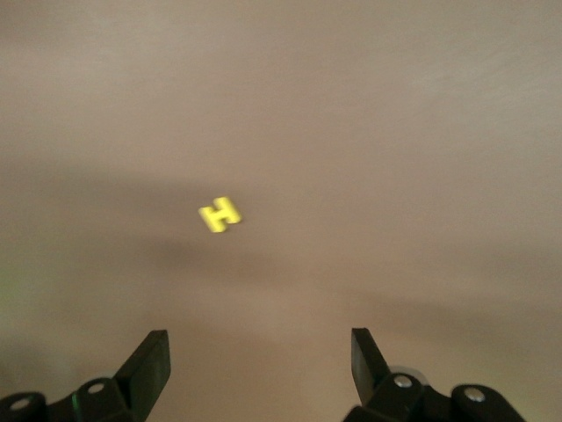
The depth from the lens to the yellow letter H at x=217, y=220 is 0.374 m.
